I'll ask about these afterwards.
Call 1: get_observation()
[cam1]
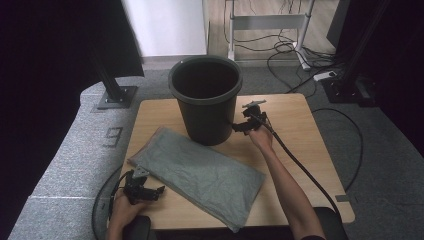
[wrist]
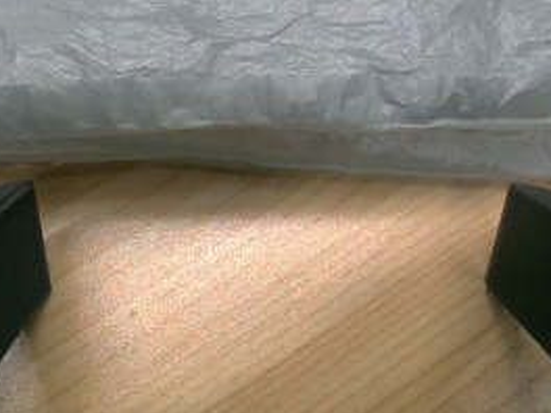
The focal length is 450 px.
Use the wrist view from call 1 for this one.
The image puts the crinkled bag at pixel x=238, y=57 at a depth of 0.121 m.
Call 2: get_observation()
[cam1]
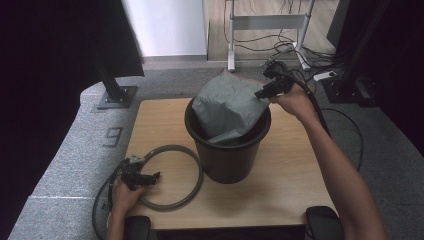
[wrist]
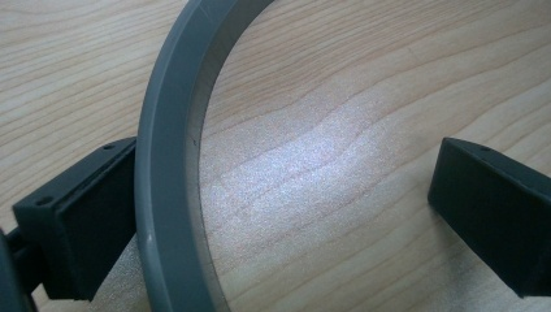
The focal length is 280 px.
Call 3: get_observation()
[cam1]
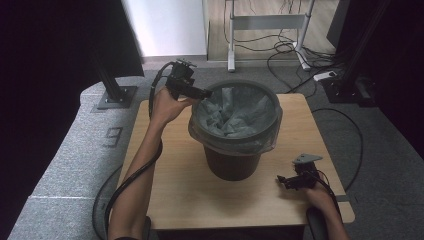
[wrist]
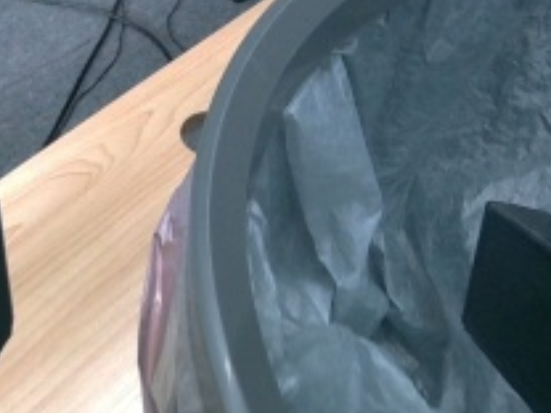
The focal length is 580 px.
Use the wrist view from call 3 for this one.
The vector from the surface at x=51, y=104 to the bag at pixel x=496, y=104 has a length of 1.244 m.
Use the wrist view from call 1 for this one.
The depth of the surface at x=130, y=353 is 0.120 m.
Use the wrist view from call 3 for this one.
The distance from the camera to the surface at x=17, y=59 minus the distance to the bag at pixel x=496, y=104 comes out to 1.141 m.
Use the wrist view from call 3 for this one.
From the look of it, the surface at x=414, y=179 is 0.215 m from the camera.
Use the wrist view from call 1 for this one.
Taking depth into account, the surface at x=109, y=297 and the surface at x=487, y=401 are 0.108 m apart.
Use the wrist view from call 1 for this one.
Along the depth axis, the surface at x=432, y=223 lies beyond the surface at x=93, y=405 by 0.029 m.
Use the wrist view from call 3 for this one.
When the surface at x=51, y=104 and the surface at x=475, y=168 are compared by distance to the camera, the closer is the surface at x=475, y=168.
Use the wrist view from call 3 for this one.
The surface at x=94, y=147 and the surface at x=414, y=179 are 0.330 m apart.
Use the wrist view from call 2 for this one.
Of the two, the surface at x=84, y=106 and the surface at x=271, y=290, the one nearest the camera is the surface at x=271, y=290.
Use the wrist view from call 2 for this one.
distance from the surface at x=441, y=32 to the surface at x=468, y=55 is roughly 0.015 m
